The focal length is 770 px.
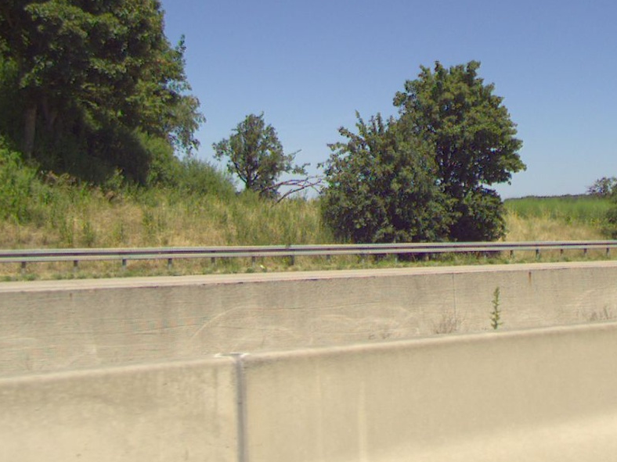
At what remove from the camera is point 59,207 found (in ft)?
82.8

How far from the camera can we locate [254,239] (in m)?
29.0

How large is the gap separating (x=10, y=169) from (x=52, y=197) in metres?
1.80

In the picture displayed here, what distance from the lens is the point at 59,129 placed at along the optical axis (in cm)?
3102

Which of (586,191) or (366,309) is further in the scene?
(586,191)

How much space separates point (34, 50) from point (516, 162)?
69.0 ft

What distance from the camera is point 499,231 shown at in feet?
116

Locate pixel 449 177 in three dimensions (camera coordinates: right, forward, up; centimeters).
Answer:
(631, 3425, 229)

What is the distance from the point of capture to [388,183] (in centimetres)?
3035

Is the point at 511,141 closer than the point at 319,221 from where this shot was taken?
No

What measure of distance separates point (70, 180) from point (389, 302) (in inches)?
996

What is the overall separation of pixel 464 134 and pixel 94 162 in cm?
1550

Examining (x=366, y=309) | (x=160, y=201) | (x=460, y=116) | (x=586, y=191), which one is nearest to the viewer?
(x=366, y=309)

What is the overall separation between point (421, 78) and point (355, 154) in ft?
23.2

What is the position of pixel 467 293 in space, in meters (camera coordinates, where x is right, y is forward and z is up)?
(1.35, 6.52, -0.51)

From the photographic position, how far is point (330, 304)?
19.2ft

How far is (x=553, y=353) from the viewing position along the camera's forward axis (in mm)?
3943

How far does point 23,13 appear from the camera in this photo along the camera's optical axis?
27.9 m

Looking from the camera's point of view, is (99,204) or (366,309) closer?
(366,309)

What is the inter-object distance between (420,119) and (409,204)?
18.4 feet

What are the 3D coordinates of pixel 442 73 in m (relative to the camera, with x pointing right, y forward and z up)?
(6.16, 34.89, 6.97)

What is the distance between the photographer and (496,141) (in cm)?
3522

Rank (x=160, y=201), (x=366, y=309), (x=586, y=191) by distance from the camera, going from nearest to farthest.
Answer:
(x=366, y=309) → (x=160, y=201) → (x=586, y=191)
